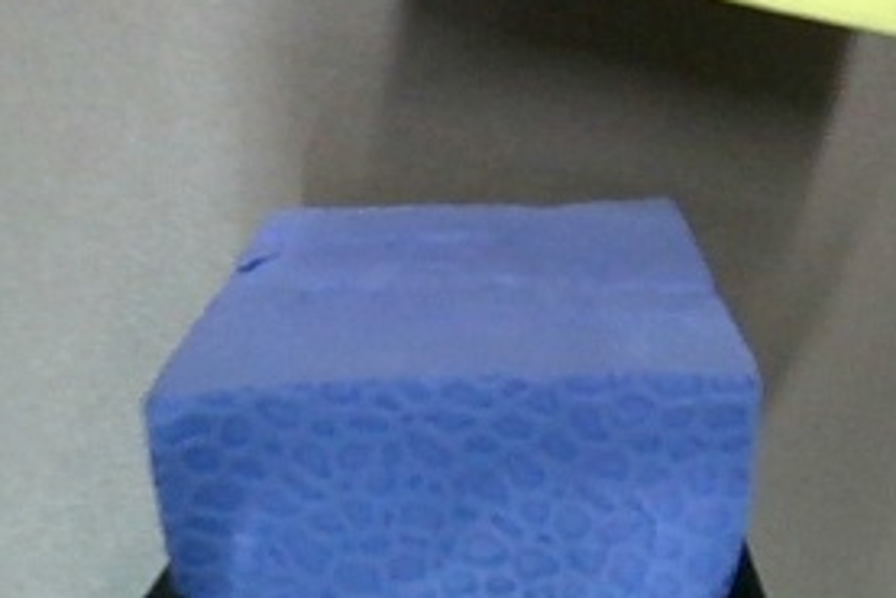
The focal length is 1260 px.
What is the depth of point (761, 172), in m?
0.185
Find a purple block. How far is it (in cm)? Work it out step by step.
Pixel: (457, 431)
Endpoints: (169, 554), (738, 544)
Apparent span = √((738 - 169)² + (554 - 544)²) = 569 px
True span ≈ 5.6 cm
Depth = focal length × true span / apparent span = 1260 × 5.6 / 569 = 12.4 cm
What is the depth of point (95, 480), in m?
0.195
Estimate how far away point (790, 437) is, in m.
0.193
